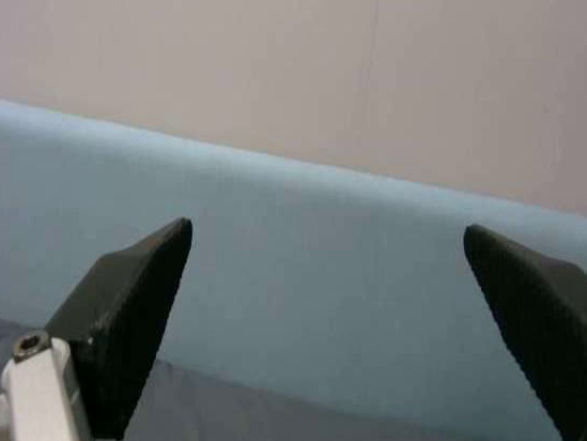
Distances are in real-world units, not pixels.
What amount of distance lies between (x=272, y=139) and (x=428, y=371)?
32.1 centimetres

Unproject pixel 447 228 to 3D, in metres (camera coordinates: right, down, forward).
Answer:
(0.176, 0.007, 0.393)

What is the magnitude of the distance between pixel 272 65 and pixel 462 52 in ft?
0.879

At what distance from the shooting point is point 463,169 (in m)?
0.494

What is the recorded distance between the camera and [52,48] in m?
0.549

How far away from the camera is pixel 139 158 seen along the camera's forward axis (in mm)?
430

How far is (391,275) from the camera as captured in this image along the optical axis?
1.330 feet

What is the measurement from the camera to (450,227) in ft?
1.287

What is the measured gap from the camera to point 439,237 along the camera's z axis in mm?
394

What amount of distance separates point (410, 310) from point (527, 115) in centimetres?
27.5

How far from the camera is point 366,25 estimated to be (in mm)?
494

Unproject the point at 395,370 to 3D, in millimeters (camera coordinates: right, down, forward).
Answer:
(129, 143, 434)

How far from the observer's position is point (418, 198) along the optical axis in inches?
15.68

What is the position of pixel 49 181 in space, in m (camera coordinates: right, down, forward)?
(-0.311, -0.037, 0.447)

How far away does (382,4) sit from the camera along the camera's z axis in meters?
0.489

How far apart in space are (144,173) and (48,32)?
11.40 inches

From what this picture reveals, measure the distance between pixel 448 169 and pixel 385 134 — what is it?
0.321 ft

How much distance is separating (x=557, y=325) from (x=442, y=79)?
18.07 inches
